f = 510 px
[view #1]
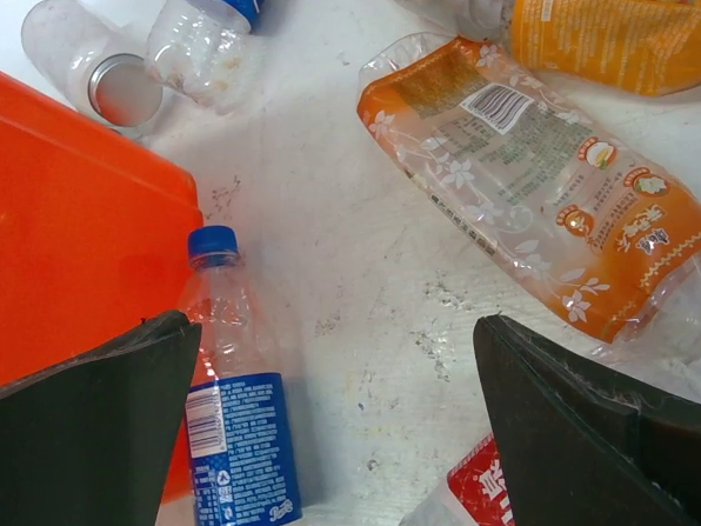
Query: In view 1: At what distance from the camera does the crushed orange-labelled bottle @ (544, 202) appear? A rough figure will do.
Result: ~9 inches
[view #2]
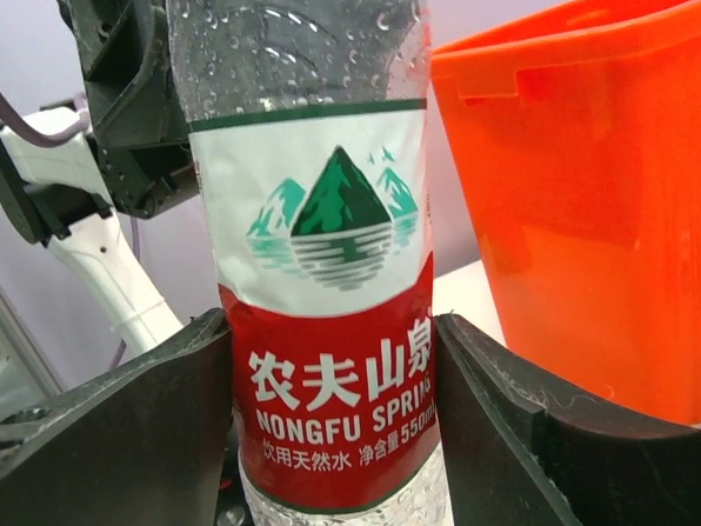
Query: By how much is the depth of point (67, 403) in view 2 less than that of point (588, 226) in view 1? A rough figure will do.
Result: 5 inches
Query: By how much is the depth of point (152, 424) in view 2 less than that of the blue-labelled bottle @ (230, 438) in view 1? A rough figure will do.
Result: 7 inches
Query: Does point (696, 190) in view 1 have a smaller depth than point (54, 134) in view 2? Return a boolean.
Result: true
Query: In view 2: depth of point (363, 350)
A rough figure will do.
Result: ~4 inches
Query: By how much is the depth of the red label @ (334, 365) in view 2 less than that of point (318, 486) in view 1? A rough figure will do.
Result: 7 inches
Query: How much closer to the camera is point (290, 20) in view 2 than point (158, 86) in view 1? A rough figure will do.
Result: 12 inches
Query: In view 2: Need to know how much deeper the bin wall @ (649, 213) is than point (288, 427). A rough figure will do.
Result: ~10 inches
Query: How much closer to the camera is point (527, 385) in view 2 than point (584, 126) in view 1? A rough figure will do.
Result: 5 inches
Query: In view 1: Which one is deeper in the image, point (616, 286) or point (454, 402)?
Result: point (454, 402)
